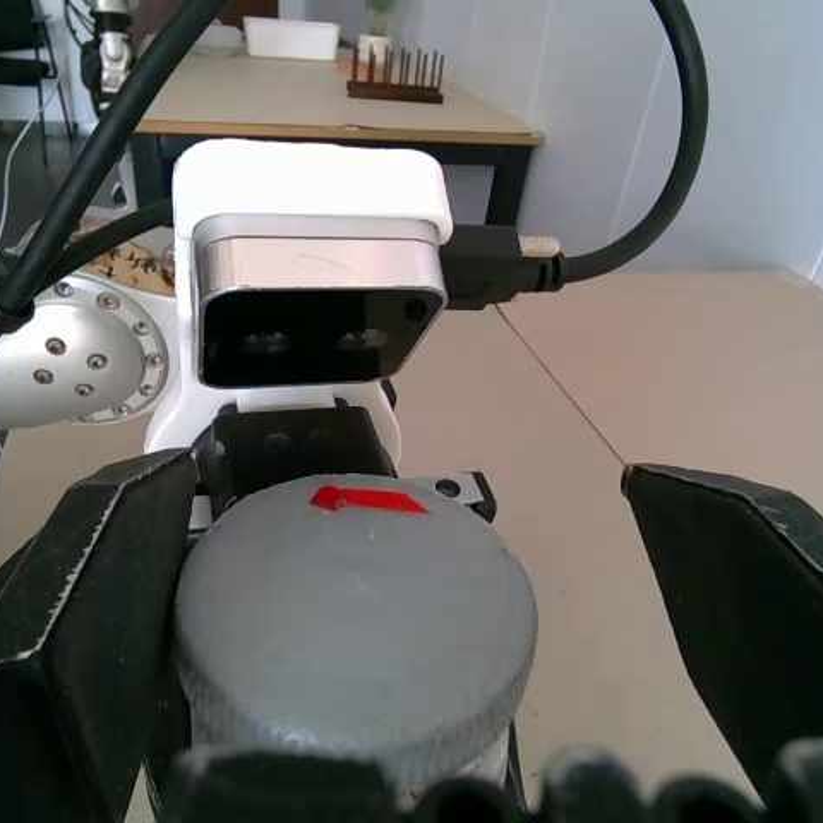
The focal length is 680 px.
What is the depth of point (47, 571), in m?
0.06
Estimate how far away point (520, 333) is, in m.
0.62
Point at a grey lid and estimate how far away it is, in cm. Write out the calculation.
Position in the image: (371, 633)
Edge pixels: (180, 582), (531, 665)
Size in pixels = √((531 − 180)² + (665 − 582)²) = 361 px
Actual size ≈ 4.5 cm
Distance from the camera = focal length × actual size / size in pixels = 680 × 4.5 / 361 = 8.5 cm
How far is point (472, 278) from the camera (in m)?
0.14
